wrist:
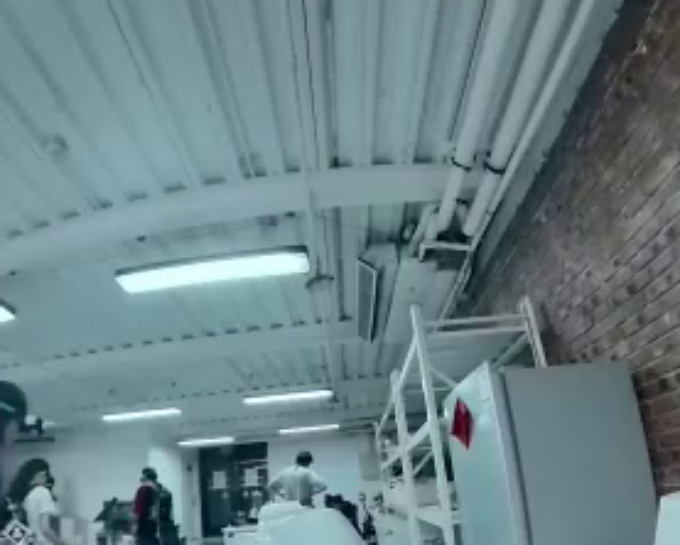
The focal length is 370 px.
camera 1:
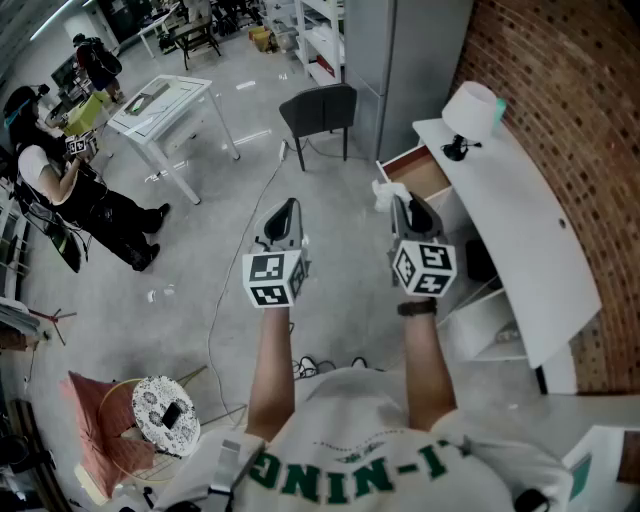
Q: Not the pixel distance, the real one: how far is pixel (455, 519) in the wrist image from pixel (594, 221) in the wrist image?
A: 4.4ft.
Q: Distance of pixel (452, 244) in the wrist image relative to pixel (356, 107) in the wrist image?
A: 3.1ft.
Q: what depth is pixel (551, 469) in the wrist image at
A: 2.8ft.
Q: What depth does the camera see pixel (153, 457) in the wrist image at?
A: 13.8ft.
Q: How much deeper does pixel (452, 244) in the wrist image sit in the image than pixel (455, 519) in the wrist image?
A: 3.4ft.
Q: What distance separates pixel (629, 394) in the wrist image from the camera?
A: 3.2ft.
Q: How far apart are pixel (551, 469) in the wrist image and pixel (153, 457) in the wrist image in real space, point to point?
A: 16.2ft.
